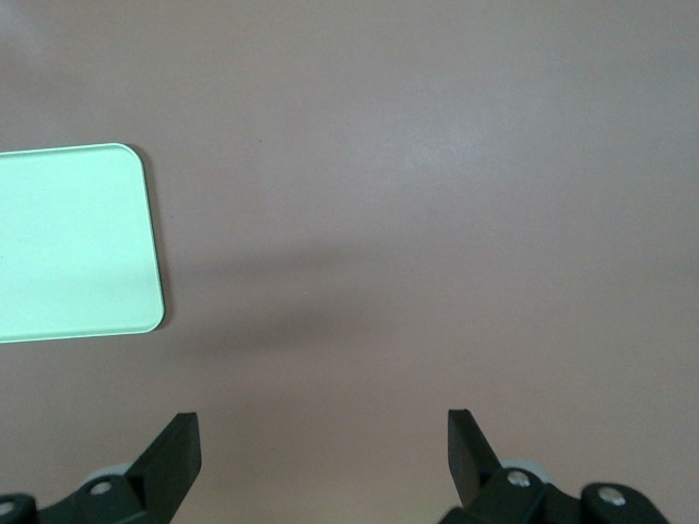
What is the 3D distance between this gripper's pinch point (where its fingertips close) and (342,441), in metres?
0.52

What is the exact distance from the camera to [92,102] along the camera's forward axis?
0.56 meters

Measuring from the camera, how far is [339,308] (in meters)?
0.60

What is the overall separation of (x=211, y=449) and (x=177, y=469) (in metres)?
0.58

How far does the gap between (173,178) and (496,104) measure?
1.467 ft

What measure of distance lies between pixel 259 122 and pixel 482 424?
1.765ft

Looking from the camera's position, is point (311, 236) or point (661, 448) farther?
point (661, 448)

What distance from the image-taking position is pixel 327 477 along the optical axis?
0.65 m

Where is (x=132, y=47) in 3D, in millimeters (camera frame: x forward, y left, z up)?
(553, 290, 286)

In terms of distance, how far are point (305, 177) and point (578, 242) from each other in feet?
1.27

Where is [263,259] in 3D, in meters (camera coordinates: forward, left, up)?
(0.595, 0.124, 0.006)

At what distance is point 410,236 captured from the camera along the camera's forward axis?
0.59m

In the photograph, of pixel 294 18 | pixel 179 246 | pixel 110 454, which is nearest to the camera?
pixel 294 18

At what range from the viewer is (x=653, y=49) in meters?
0.54

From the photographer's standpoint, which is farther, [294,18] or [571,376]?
[571,376]

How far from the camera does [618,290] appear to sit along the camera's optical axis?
59.1cm

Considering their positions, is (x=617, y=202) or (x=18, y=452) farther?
(x=18, y=452)

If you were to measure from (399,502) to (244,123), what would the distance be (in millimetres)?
607

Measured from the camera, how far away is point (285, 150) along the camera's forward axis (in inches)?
22.45

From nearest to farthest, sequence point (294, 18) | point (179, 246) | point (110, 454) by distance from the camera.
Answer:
point (294, 18)
point (179, 246)
point (110, 454)

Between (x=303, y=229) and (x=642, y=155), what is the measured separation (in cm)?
46.9

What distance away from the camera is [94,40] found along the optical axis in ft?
1.81

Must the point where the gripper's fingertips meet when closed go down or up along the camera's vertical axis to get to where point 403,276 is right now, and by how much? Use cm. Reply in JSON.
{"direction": "up", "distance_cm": 4.2}

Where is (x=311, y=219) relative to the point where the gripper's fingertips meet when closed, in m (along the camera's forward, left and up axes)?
(0.421, 0.045, 0.120)

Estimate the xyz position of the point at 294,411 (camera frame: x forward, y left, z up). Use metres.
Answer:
(0.631, 0.087, -0.221)

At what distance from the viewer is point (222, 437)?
641mm

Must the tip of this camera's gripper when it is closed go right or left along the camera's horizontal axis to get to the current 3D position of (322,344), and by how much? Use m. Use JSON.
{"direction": "left", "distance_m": 0.032}
